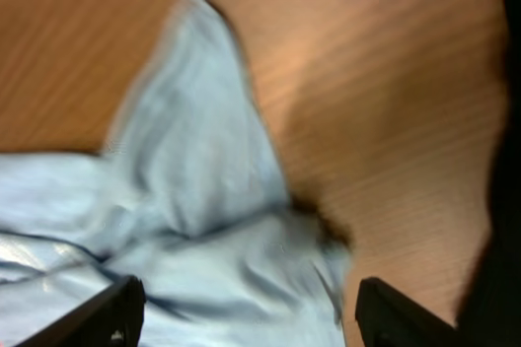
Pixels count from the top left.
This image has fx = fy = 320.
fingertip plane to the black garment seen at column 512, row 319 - 2.2 in
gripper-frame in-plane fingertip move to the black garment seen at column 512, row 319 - 5.8 in right, then 3.0 in down
